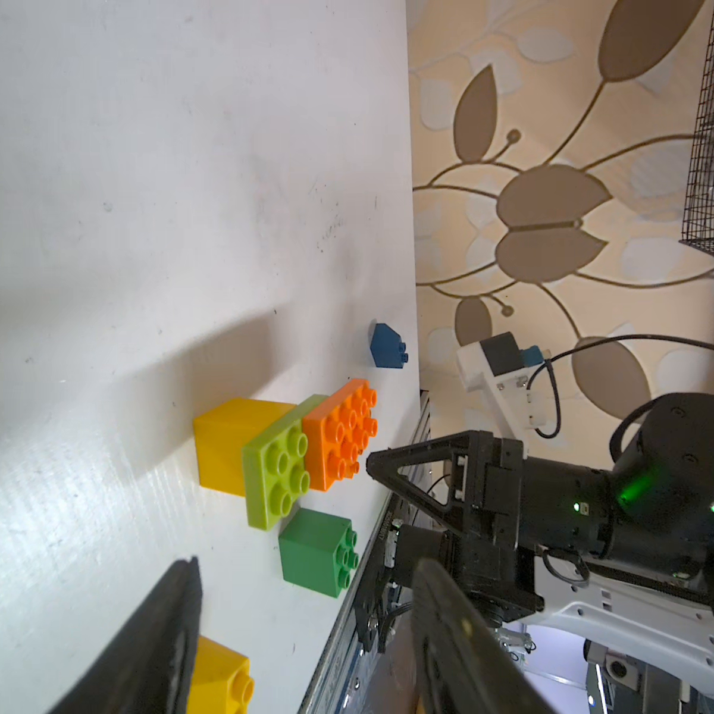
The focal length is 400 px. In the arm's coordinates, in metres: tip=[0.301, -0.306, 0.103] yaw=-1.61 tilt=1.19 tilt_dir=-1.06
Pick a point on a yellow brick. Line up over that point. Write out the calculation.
Yellow brick: pixel (224, 676)
Spot straight below the gripper: (75, 524)
Error right in the picture ~ 0.050 m
Error up in the picture ~ -0.071 m
Picture right, in the arm's axes = (cos(yaw), sin(yaw)) = (cos(-1.61), sin(-1.61)) = (-0.039, -0.999)
Picture up, in the arm's axes = (-sin(yaw), cos(yaw)) = (0.999, -0.039)
Move = error right * picture right + error up * picture up = 0.050 * (-0.039, -0.999) + (-0.071) * (0.999, -0.039) = (-0.073, -0.047) m
Goal = tip + move = (0.301, -0.306) + (-0.073, -0.047) = (0.228, -0.353) m
Length of the move = sqrt((-0.073)**2 + (-0.047)**2) = 0.087 m
Lined up already (within 0.02 m)? 0.087 >= 0.02, so no
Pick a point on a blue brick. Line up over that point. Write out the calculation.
Blue brick: pixel (386, 346)
Spot straight below the gripper: (75, 524)
Error right in the picture ~ 0.306 m
Error up in the picture ~ 0.069 m
Picture right, in the arm's axes = (cos(yaw), sin(yaw)) = (cos(-1.61), sin(-1.61)) = (-0.039, -0.999)
Picture up, in the arm's axes = (-sin(yaw), cos(yaw)) = (0.999, -0.039)
Move = error right * picture right + error up * picture up = 0.306 * (-0.039, -0.999) + 0.069 * (0.999, -0.039) = (0.057, -0.308) m
Goal = tip + move = (0.301, -0.306) + (0.057, -0.308) = (0.358, -0.614) m
Length of the move = sqrt(0.057**2 + (-0.308)**2) = 0.313 m
Lined up already (within 0.02 m)? 0.313 >= 0.02, so no
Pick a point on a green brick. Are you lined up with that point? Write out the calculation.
Green brick: pixel (316, 552)
Spot straight below the gripper: (75, 524)
Error right in the picture ~ 0.136 m
Error up in the picture ~ -0.056 m
Picture right, in the arm's axes = (cos(yaw), sin(yaw)) = (cos(-1.61), sin(-1.61)) = (-0.039, -0.999)
Picture up, in the arm's axes = (-sin(yaw), cos(yaw)) = (0.999, -0.039)
Move = error right * picture right + error up * picture up = 0.136 * (-0.039, -0.999) + (-0.056) * (0.999, -0.039) = (-0.061, -0.134) m
Goal = tip + move = (0.301, -0.306) + (-0.061, -0.134) = (0.240, -0.440) m
Length of the move = sqrt((-0.061)**2 + (-0.134)**2) = 0.147 m
Lined up (within 0.02 m)? 0.147 >= 0.02, so no
